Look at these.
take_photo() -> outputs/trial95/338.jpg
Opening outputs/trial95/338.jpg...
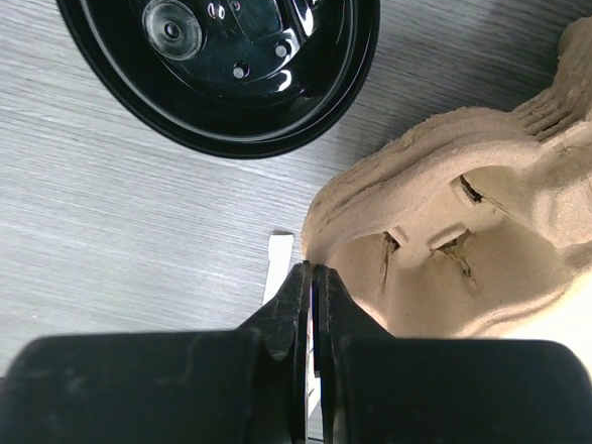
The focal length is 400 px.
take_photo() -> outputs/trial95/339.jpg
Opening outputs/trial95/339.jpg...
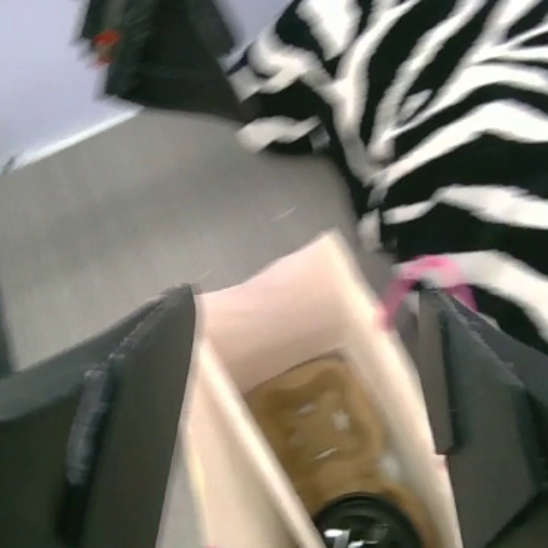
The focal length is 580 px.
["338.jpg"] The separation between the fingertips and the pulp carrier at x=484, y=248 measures 7.8 cm.
